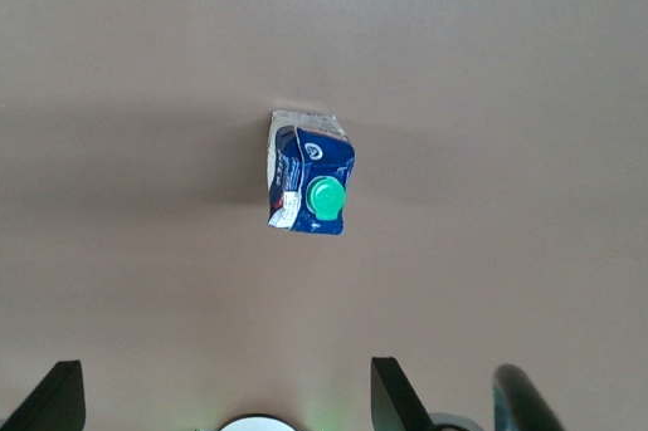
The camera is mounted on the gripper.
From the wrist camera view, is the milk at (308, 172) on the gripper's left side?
No
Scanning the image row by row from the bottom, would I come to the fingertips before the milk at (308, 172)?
Yes
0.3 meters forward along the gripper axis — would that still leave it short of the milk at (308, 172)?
No
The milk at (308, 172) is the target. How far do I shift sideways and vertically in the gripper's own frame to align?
Right by 0.054 meters and up by 0.045 meters
